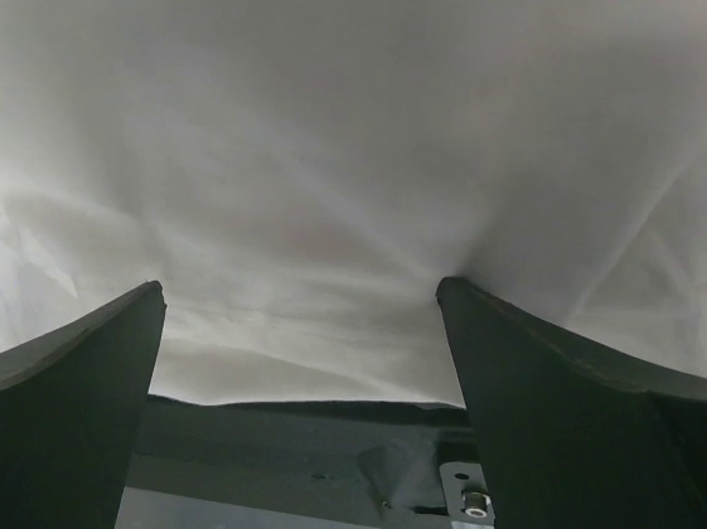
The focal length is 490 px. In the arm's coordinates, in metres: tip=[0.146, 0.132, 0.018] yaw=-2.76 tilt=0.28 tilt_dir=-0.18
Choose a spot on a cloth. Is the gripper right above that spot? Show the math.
Cloth: at (290, 122)
Where the gripper would land: (308, 276)
Error right in the image ≈ -0.003 m
Error up in the image ≈ 0.053 m
Image right, in the arm's axes = (cos(yaw), sin(yaw)) = (cos(-2.76), sin(-2.76)) = (-0.928, -0.372)
Image up, in the arm's axes = (-sin(yaw), cos(yaw)) = (0.372, -0.928)
Move = error right · image right + error up · image up = -0.003 · (-0.928, -0.372) + 0.053 · (0.372, -0.928) = (0.022, -0.048) m
Target = tip + move = (0.146, 0.132) + (0.022, -0.048) = (0.168, 0.084) m
Length of the move = √(0.022² + (-0.048)²) = 0.053 m
Lined up (within 0.02 m)? 0.053 ≥ 0.02, so no
